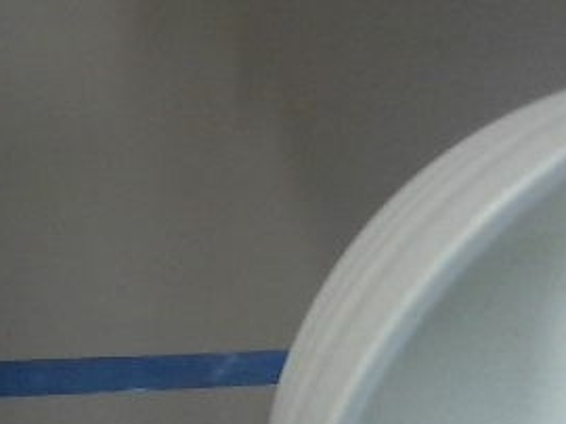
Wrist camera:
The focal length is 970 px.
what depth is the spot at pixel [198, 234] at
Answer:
About 0.247 m
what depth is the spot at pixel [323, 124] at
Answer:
About 0.251 m
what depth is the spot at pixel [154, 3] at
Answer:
About 0.225 m
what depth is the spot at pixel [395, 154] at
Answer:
About 0.261 m
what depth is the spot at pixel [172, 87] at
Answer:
About 0.233 m
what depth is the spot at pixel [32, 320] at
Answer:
About 0.238 m
